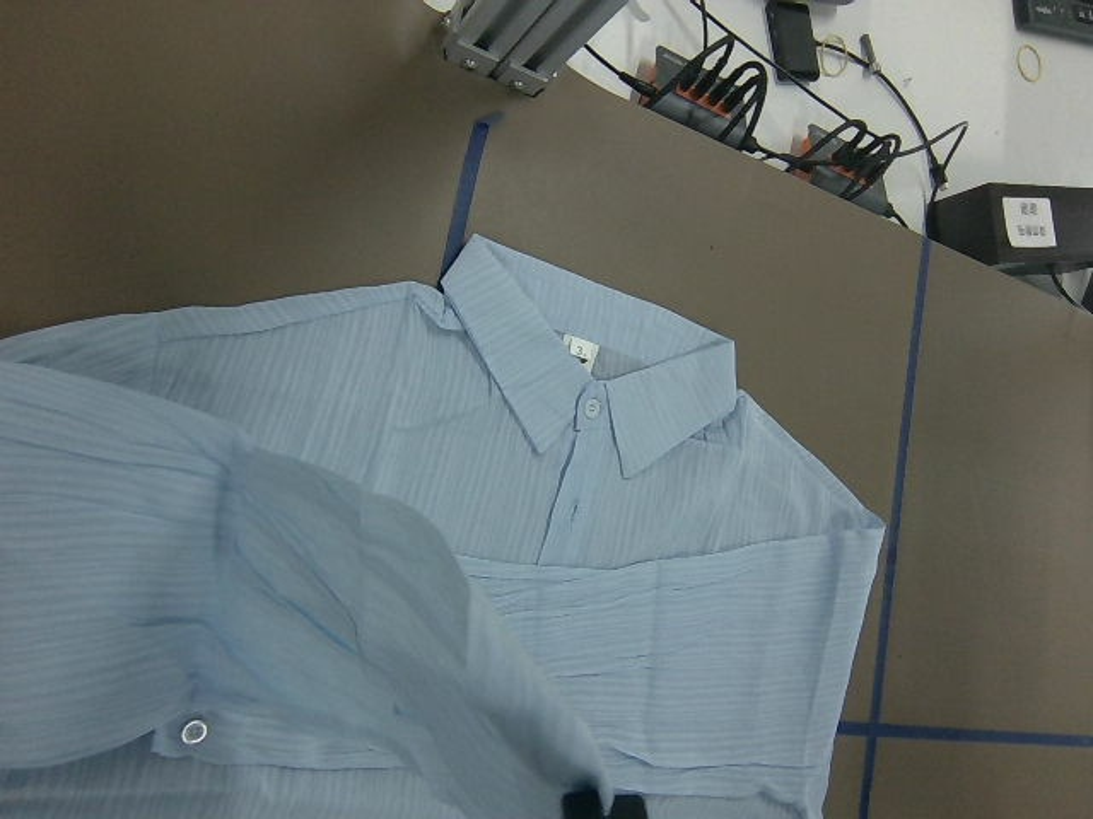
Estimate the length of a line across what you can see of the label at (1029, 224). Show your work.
True size: about 5.0 cm
Edge pixels: (1029, 198), (1029, 246)
Size in pixels = 246 - 198 = 48 px
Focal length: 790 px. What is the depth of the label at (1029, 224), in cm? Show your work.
Distance = focal length * true size / size in pixels = 790 * 5.0 / 48 = 82.3 cm
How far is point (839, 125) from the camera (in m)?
0.745
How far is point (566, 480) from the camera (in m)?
0.496
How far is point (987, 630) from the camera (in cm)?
66.9
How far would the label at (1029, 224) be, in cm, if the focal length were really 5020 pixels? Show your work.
Distance = focal length * true size / size in pixels = 5020 * 5.0 / 48 = 522.9 cm
